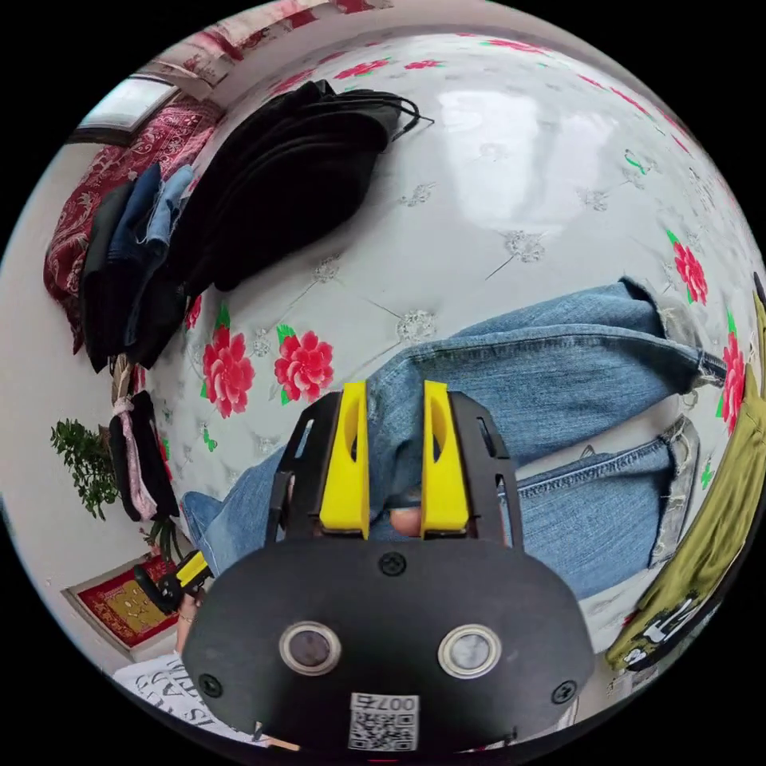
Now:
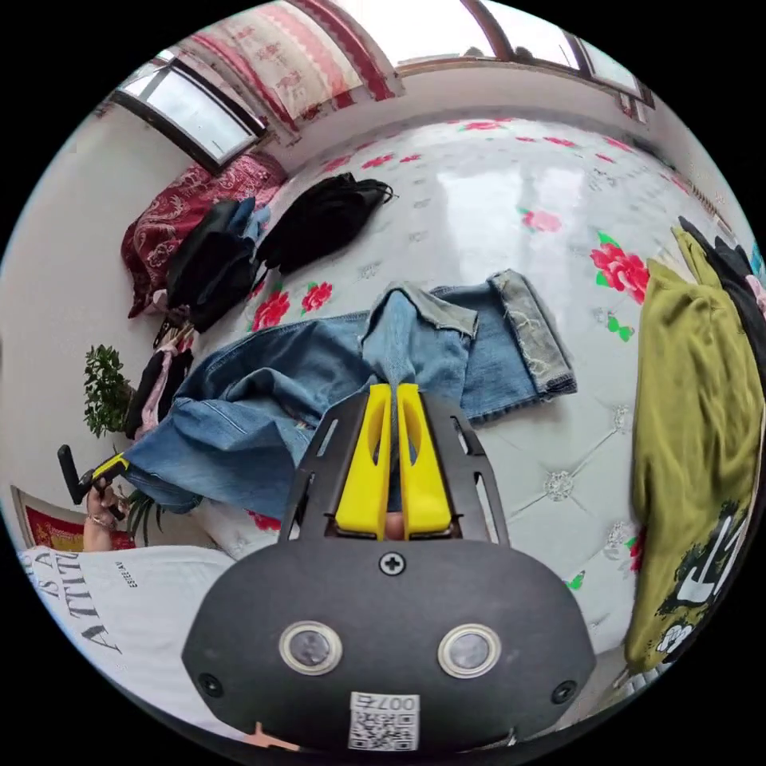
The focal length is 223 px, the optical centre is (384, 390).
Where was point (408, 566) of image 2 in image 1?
on the gripper
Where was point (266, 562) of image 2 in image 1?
on the gripper
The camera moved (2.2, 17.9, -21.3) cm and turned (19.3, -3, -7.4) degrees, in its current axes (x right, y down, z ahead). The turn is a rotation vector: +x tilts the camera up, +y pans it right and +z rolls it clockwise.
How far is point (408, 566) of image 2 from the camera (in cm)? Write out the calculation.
In image 1: it moves with the camera, so can't triangulate
Depth ≈ 4.3 cm
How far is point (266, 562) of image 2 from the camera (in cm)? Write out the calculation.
In image 1: it moves with the camera, so can't triangulate
Depth ≈ 4.2 cm
